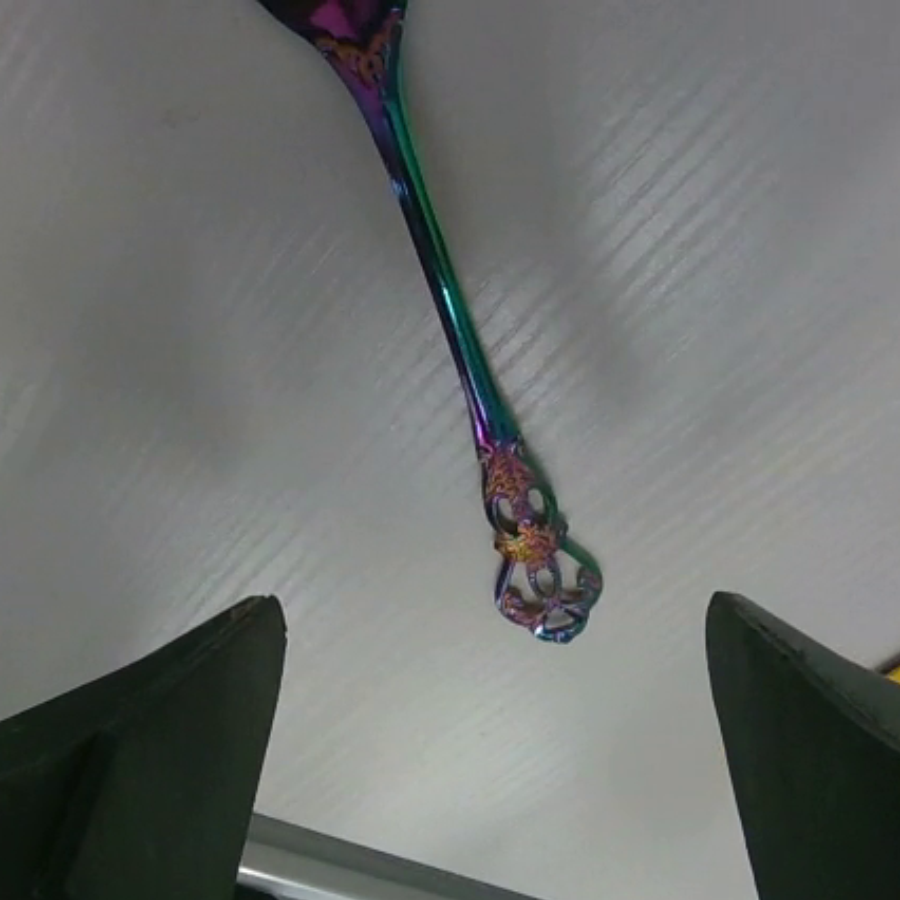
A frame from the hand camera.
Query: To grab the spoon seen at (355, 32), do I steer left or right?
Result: Left
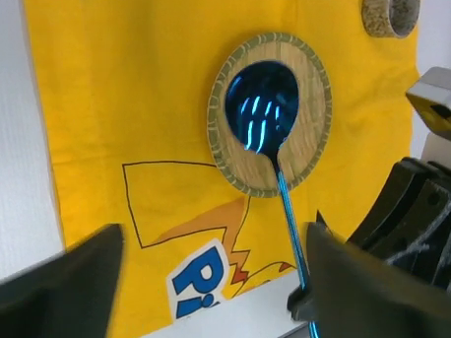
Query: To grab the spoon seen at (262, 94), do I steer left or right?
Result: Right
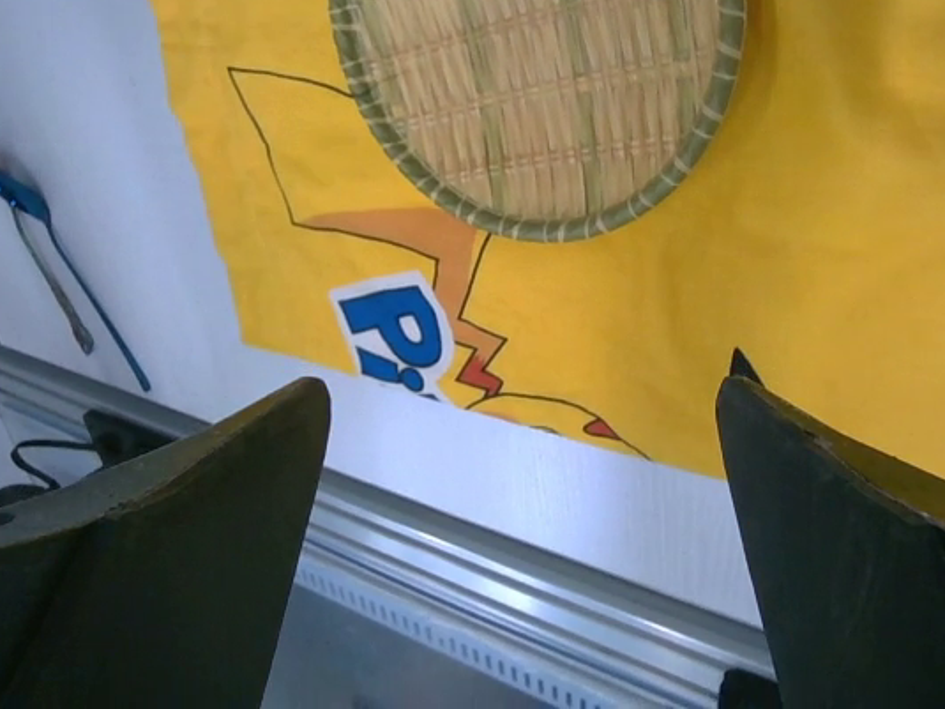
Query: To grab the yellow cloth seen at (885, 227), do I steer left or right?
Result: Right
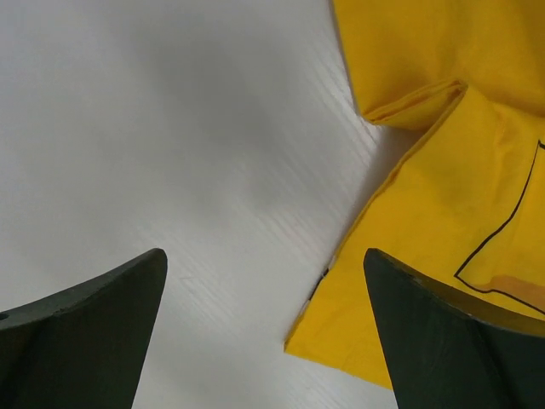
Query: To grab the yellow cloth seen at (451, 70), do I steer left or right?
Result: Right
